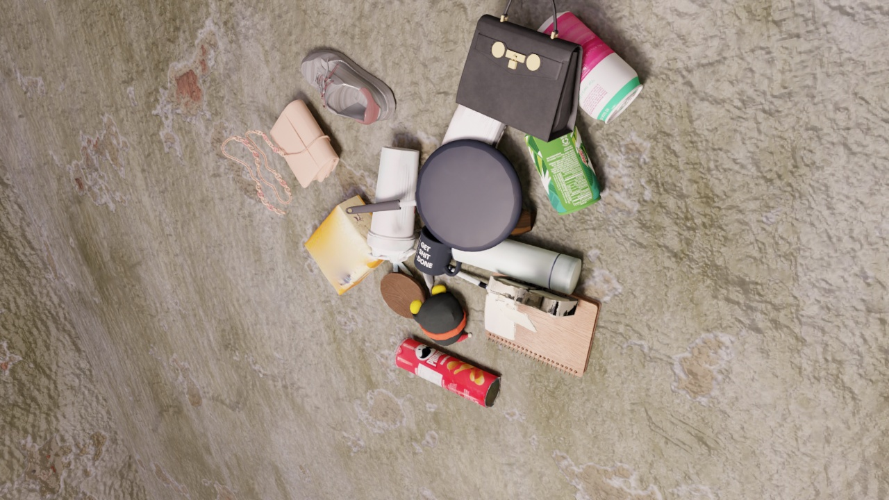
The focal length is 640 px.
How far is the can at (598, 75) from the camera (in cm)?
94.9
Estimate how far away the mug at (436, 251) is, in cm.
124.6
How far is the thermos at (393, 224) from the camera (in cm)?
123.7
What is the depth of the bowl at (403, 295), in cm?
136.7
